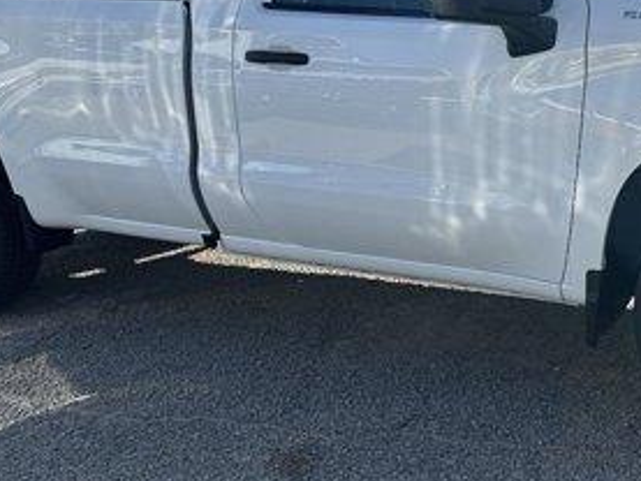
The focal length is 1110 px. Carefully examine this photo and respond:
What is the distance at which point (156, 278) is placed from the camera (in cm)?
592

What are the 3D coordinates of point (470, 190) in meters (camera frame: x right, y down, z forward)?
(0.53, -0.17, 3.86)

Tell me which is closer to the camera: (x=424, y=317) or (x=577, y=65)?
(x=577, y=65)

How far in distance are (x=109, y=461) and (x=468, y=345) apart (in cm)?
153

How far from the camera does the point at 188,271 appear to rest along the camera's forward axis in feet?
19.7

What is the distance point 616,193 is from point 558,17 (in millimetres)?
612

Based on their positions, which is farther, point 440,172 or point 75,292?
point 75,292

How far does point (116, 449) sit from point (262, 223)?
100cm

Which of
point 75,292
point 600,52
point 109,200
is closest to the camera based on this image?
point 600,52

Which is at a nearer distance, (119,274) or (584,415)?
(584,415)

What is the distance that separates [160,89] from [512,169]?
155 cm

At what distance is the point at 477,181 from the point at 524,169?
0.60 feet

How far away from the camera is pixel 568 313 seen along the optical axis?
497 cm

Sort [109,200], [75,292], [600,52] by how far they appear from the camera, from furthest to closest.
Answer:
1. [75,292]
2. [109,200]
3. [600,52]

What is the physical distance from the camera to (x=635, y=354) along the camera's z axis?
4.47 meters

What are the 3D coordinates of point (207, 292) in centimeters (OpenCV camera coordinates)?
(-55, 25, 564)

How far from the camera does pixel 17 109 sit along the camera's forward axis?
16.6 ft

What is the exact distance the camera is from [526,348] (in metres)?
4.62

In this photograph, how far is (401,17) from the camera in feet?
12.9

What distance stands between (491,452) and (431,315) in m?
1.32

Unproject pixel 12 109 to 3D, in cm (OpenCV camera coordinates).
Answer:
(-134, -58, 507)

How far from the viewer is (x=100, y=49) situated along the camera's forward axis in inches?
184

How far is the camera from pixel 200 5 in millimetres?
4361
